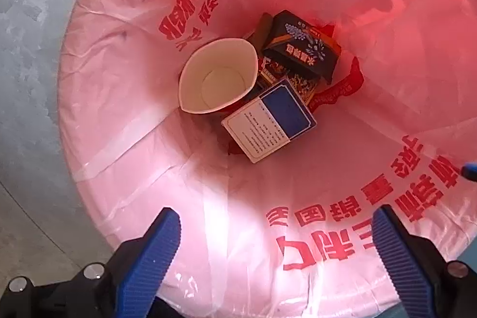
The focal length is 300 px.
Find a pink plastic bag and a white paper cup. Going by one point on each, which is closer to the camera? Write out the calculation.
Pink plastic bag: pixel (123, 133), depth: about 14.6 cm
White paper cup: pixel (217, 82), depth: about 26.7 cm
Comparison: 14.6 < 26.7
Closer to the camera: pink plastic bag
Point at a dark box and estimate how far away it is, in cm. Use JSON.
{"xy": [302, 48], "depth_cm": 32.0}
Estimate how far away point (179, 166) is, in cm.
21.6
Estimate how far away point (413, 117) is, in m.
0.24
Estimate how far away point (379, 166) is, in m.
0.26
